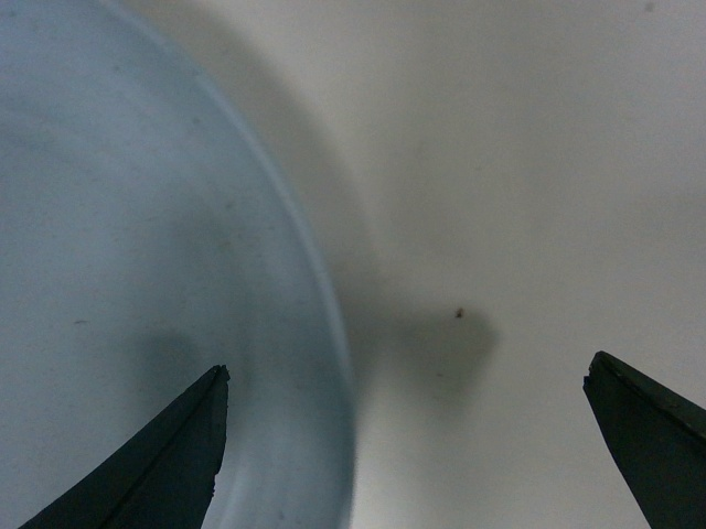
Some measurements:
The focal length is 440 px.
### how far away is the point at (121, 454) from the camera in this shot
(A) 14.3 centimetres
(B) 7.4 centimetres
(B)

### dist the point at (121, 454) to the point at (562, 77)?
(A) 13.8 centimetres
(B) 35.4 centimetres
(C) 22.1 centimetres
(A)

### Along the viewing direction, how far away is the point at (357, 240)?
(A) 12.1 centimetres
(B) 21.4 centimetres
(A)

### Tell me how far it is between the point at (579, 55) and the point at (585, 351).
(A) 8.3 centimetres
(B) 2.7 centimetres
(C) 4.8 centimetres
(A)

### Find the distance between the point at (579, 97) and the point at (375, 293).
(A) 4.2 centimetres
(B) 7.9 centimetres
(B)

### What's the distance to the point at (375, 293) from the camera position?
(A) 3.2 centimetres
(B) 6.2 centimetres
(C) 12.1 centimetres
(C)

